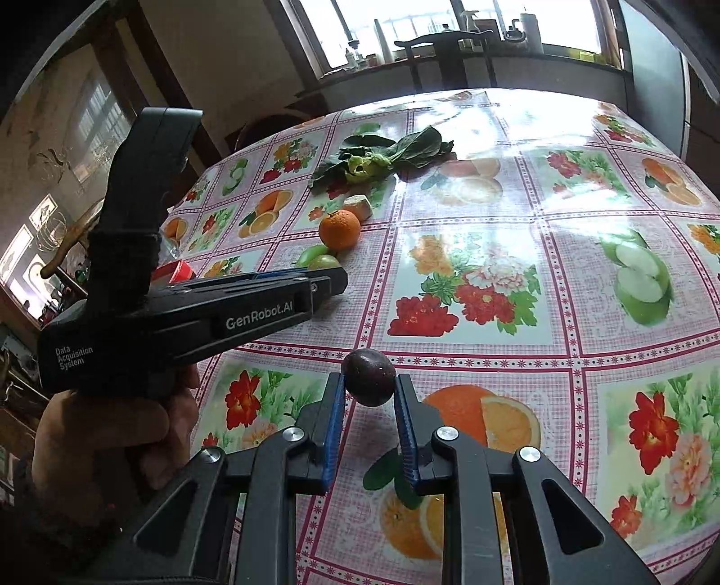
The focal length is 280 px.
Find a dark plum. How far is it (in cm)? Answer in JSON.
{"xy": [368, 377], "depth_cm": 11.5}
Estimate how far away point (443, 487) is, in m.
0.06
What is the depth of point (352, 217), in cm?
21.4
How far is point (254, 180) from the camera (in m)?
0.39
